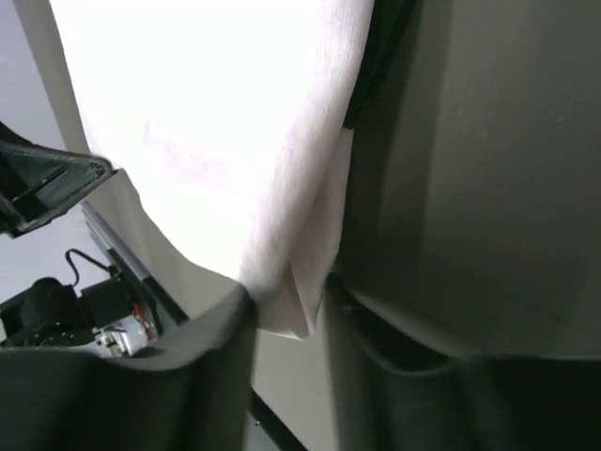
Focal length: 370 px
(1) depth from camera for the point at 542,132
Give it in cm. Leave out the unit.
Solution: 7.7
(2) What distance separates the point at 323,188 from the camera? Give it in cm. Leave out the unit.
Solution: 11.8
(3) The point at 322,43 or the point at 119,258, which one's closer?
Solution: point at 322,43
